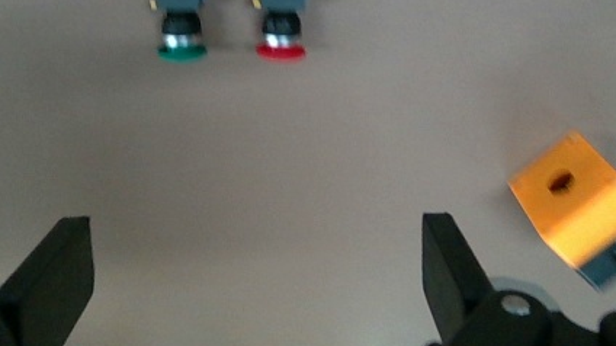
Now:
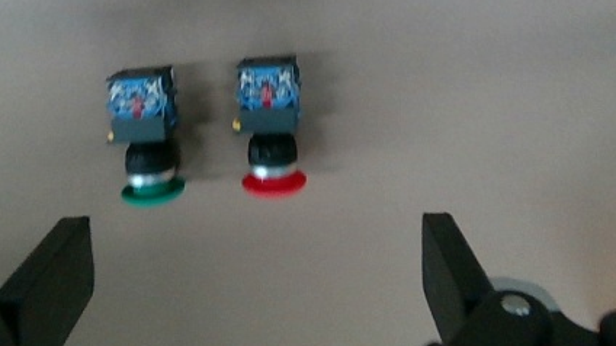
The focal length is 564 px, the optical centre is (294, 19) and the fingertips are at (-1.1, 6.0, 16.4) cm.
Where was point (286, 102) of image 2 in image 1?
out of view
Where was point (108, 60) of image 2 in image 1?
out of view
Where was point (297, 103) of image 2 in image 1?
out of view
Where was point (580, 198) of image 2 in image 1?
[508, 82]
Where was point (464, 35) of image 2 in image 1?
out of view
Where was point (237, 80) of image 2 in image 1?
out of view
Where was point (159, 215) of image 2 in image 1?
[186, 71]
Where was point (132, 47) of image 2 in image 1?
out of view
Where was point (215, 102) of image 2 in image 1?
out of view
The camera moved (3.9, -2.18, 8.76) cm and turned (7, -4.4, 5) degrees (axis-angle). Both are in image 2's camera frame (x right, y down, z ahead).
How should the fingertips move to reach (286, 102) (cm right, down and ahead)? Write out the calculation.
In image 1: out of view, so can't triangulate
Depth ≈ 32.0 cm
Right of the camera = (x - centre x) × depth / focal length = (286 - 294) × 32.0 / 564 = -0.5 cm
Down from the camera = (y - centre y) × depth / focal length = (102 - 19) × 32.0 / 564 = 4.7 cm
Offset = (right, down, depth) - fingertips = (-0.5, 4.7, 32.0) - (-1.1, 6.0, 16.4) = (0.6, -1.3, 15.6) cm
Between the fingers? no
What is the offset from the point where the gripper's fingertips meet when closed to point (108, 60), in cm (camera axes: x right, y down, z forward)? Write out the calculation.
In image 1: out of view, so can't triangulate
Depth ≈ 35.3 cm
Right of the camera = (x - centre x) × depth / focal length = (108 - 294) × 35.3 / 564 = -11.6 cm
Down from the camera = (y - centre y) × depth / focal length = (60 - 19) × 35.3 / 564 = 2.6 cm
Offset = (right, down, depth) - fingertips = (-11.6, 2.6, 35.3) - (-1.1, 6.0, 16.4) = (-10.5, -3.4, 18.9) cm
Between the fingers? no
